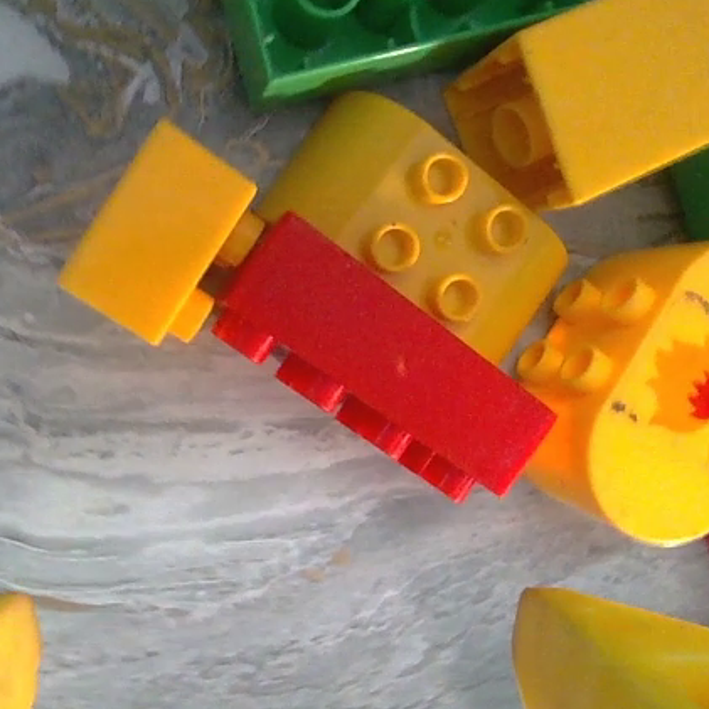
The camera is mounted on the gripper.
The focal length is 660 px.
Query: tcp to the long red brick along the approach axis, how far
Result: In the pointing direction, the distance still to close between the jaws and the long red brick is 0.038 m.
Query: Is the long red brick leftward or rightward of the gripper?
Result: Compared with the jaws, the long red brick is off to the right.
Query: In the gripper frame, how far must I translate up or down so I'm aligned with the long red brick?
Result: The TCP, moving up or down in the tool frame to center on the long red brick, needs to go 0.026 m up.
